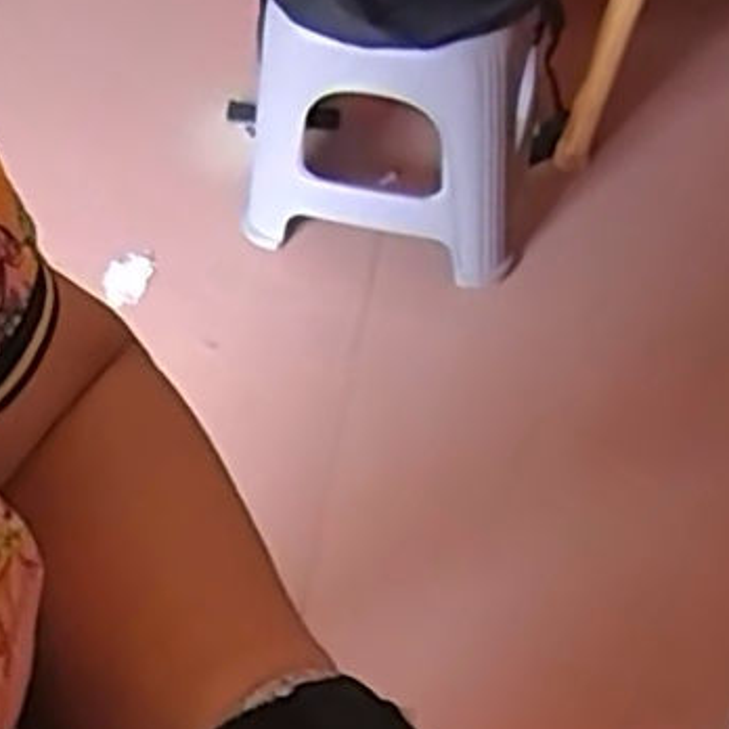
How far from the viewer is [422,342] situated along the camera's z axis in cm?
156.6

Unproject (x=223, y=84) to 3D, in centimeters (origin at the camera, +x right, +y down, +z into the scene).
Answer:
(-27.1, -53.7, 233.2)

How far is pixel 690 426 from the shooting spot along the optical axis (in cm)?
143.7

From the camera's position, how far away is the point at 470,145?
4.016 feet

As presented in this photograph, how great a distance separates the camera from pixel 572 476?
4.916 ft

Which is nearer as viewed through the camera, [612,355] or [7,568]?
[7,568]

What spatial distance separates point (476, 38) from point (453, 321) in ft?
1.58

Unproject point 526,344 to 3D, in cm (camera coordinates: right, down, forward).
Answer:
(20.0, -2.5, 152.9)

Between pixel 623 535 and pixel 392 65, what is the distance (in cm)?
63.0

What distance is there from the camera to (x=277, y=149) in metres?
1.34

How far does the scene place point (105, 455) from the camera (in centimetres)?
33.6

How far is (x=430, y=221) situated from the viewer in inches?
52.14

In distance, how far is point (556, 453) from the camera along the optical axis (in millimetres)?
1505

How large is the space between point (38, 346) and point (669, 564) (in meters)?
1.22

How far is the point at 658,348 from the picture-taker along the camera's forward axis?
144.7 centimetres

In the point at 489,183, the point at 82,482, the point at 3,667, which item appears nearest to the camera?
the point at 3,667

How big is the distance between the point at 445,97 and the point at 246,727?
3.271 ft

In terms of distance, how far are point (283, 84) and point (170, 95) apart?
112.4 cm

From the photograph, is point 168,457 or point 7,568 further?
point 168,457

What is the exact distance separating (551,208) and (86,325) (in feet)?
3.93

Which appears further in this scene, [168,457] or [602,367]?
[602,367]

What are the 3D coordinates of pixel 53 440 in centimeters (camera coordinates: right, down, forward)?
(-8.4, 2.0, 33.0)

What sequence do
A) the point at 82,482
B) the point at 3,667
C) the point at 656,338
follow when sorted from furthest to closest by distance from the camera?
the point at 656,338 > the point at 82,482 > the point at 3,667
